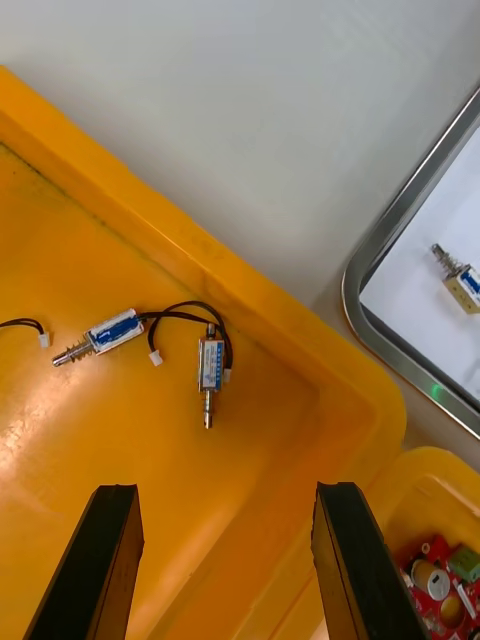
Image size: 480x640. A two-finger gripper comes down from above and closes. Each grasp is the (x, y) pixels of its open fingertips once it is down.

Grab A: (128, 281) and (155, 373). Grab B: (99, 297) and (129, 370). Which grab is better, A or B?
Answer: B

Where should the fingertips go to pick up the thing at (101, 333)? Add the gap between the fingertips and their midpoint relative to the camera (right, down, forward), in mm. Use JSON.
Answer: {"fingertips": [[85, 312], [115, 369]], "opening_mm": 38, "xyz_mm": [-76, 18, 230]}

